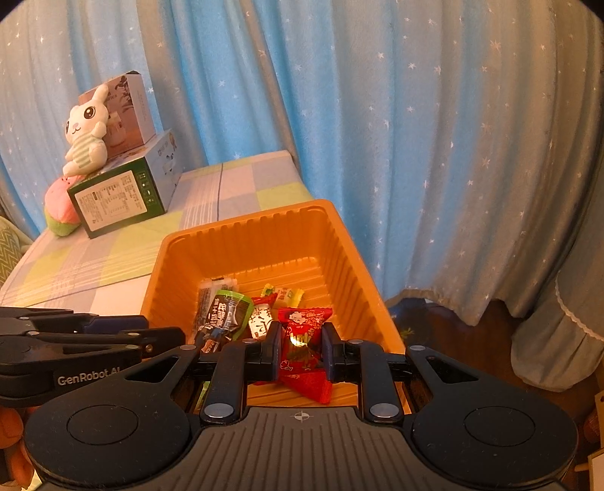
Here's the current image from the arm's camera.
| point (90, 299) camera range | 34.9cm. |
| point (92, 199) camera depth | 44.5cm. |
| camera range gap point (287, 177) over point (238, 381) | 48.4cm. |
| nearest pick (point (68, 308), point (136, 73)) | Point (68, 308). |
